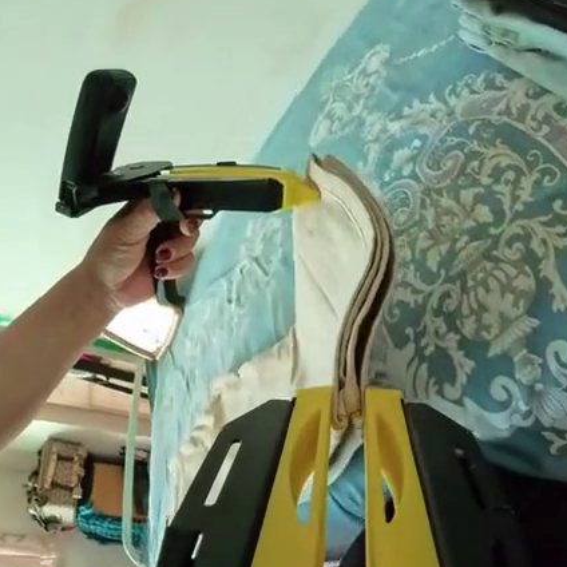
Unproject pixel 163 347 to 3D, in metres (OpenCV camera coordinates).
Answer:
(-0.538, 0.258, 1.649)

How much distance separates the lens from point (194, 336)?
122.5cm

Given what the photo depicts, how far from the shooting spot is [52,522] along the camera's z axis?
7.970 feet

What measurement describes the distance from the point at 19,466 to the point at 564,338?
166.58 inches

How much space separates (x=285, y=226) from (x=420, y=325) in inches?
19.00

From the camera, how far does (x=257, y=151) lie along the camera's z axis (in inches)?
47.44

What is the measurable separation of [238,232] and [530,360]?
0.928 meters

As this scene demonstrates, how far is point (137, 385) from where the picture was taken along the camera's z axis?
1672 millimetres

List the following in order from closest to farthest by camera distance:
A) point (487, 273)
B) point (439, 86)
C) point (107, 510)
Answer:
point (487, 273) < point (439, 86) < point (107, 510)

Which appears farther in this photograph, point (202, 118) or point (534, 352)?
point (202, 118)

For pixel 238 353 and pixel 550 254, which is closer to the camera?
pixel 550 254

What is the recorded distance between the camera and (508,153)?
0.308 m

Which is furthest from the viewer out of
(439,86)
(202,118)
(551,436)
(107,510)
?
(107,510)

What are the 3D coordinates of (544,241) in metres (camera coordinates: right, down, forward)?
(0.187, -0.043, 0.240)

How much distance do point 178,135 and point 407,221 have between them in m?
0.942

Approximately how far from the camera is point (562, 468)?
0.773 ft

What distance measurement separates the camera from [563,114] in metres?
0.267

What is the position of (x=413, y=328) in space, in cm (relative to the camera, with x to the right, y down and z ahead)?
(12.1, 3.8, 33.8)

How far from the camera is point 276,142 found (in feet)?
3.389

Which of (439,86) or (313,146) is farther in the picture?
(313,146)

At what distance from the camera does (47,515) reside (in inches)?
91.50

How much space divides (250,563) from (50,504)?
3167 mm

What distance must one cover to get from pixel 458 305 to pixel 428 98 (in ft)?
1.045
